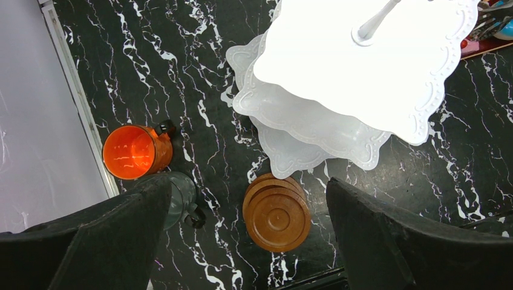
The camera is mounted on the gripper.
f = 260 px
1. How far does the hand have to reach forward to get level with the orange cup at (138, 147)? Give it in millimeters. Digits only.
225
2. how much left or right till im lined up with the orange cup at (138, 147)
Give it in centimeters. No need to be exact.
left: 21
